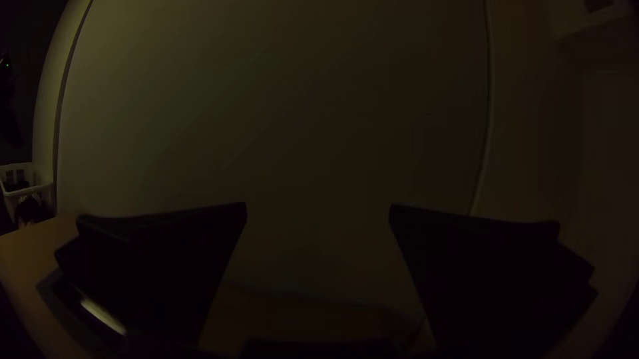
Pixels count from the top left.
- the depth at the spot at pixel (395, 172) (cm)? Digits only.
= 58.1
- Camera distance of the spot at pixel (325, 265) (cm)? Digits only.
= 58.8
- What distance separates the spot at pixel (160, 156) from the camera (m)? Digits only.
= 0.551
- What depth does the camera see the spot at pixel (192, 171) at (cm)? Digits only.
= 55.8
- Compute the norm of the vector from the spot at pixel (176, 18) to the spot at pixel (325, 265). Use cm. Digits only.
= 87.8
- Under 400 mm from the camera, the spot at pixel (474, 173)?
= No.
